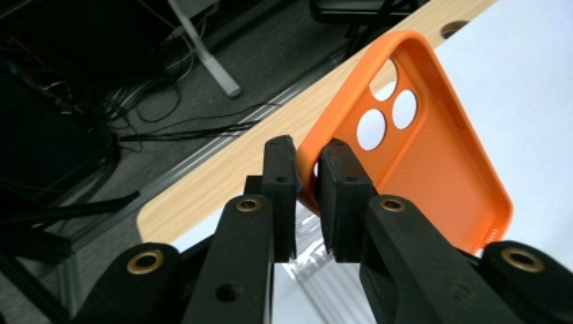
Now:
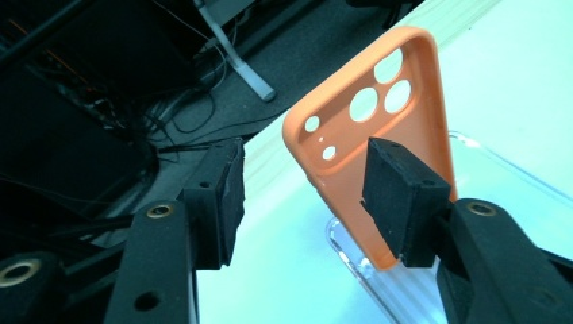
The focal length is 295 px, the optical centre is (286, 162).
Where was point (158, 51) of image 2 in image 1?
[123, 38]
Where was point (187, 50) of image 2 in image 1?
[153, 37]
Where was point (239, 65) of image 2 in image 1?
[207, 58]
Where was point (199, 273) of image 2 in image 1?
hidden
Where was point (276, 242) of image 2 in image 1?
hidden
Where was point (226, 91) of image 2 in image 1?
[192, 83]
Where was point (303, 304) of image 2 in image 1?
hidden
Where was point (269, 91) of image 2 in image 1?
[235, 87]
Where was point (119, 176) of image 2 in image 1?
[77, 163]
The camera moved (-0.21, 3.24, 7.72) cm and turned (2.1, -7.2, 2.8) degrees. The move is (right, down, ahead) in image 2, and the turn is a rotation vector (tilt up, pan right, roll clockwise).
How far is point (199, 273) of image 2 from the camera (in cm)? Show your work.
In image 1: hidden, so can't triangulate
Depth: about 27.6 cm
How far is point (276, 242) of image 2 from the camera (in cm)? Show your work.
In image 1: hidden, so can't triangulate
Depth: about 26.1 cm
